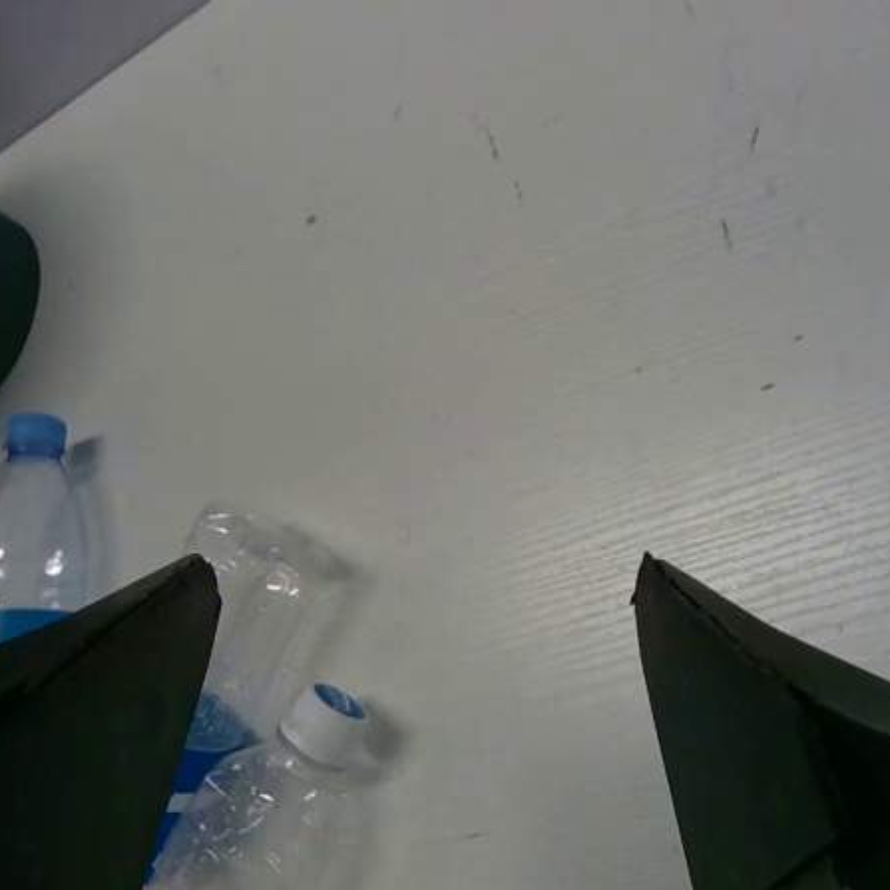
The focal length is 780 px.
Give the horizontal offset in the image from the fingertips to the labelled bottle at [22, 562]. Tell me briefly.
Roughly 9.1 inches to the left.
Is the white cap at [327, 721] to the gripper's left or to its right? Answer in a sentence.
I'm going with left.
Is the gripper going to be short of the labelled bottle at [22, 562] even after moving 10 inches in the direction it points? True or false?
False.
